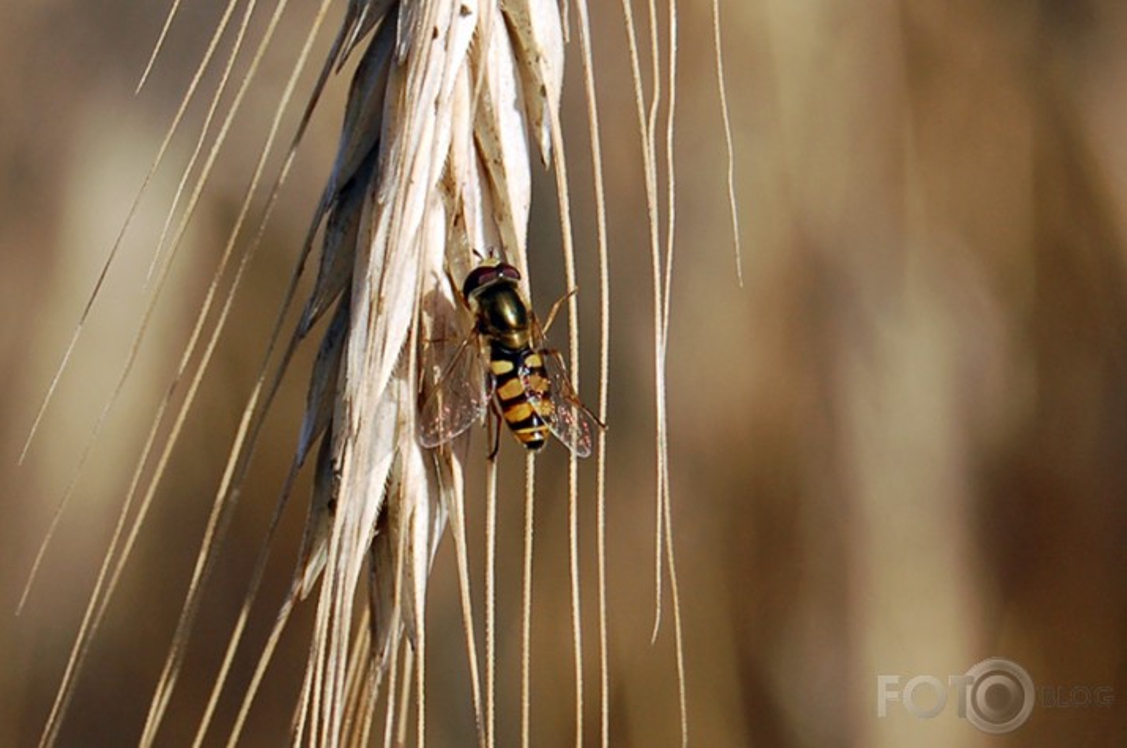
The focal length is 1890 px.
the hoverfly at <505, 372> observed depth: 4.1 inches
